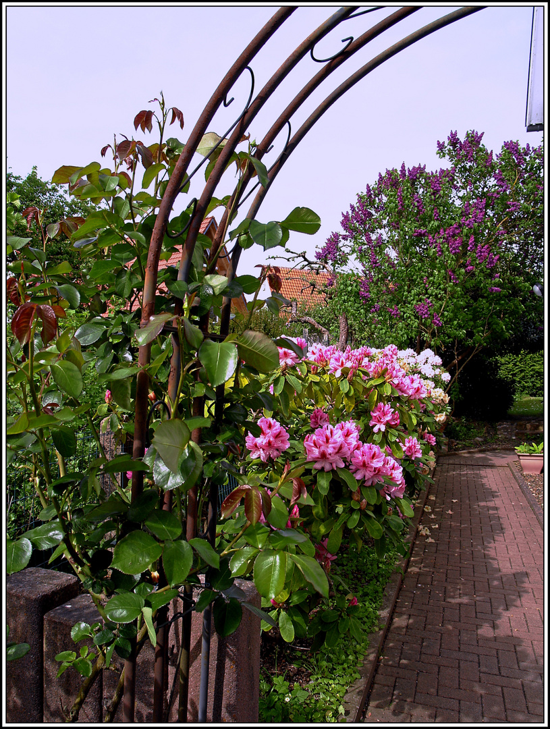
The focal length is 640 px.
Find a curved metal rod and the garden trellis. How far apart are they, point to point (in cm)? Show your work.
Curved metal rod: at (322, 111), depth ~ 118.3 cm
Garden trellis: at (239, 236), depth ~ 113.7 cm
Gap in the image plane ~ 28.5 cm
Depth gap = 118.3 - 113.7 = 4.6 cm
Straight-line distance = sqrt(gap in the image plane**2 + depth gap**2) = sqrt(28.5**2 + 4.6**2) = 28.9 cm
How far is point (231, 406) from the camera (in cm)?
120.3
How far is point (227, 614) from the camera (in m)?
1.049
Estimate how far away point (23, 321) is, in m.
0.971
